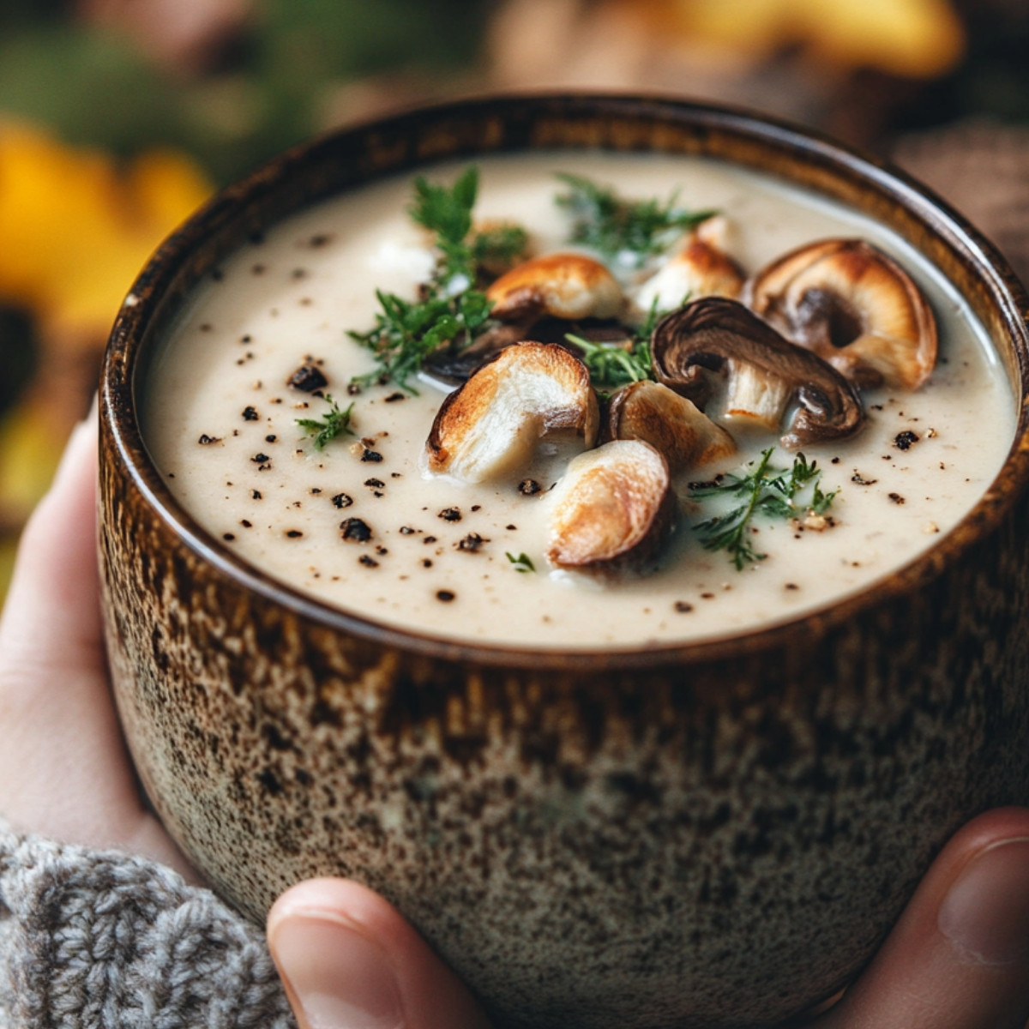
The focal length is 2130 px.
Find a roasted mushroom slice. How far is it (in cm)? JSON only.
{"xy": [755, 372], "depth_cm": 26.9}
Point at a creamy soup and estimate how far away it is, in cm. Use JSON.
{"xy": [502, 523], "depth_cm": 25.5}
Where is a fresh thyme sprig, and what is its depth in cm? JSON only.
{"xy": [439, 293], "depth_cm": 29.6}
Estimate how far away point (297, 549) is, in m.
0.251
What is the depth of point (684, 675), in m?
0.224
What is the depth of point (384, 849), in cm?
23.8
